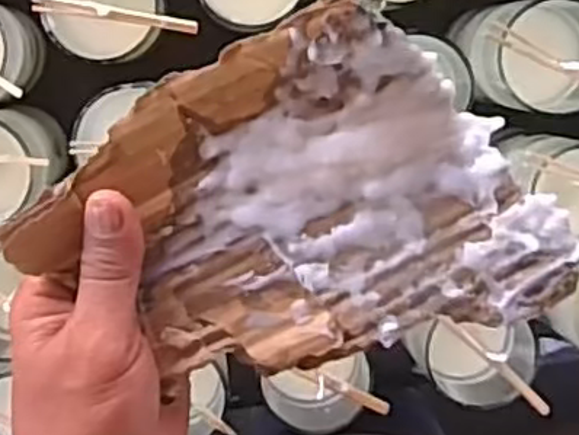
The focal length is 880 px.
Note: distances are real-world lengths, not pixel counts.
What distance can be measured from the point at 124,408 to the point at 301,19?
0.15 meters

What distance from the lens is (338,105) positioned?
329 mm

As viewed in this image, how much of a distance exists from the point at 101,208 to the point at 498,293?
0.487ft

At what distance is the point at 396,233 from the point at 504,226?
0.128 ft

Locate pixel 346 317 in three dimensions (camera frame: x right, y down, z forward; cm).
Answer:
(2.1, 3.7, 34.0)

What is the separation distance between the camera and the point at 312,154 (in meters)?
0.33

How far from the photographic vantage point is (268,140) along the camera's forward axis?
13.11 inches

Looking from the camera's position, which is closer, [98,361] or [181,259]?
[98,361]

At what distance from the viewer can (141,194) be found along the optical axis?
0.33 meters

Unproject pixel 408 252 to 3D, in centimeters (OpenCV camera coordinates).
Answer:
(4.4, 1.3, 33.9)

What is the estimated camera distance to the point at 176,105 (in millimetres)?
326

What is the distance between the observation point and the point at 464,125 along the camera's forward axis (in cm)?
33.4

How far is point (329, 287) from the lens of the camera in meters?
0.34

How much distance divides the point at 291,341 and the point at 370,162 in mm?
73

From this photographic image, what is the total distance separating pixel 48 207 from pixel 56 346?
5.1 centimetres

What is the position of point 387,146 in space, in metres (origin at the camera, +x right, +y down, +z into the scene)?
(0.037, -0.027, 0.333)

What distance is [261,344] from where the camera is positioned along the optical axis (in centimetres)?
34.1

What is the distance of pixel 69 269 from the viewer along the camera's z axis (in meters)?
0.34

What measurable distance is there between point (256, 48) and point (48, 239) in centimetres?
10.7
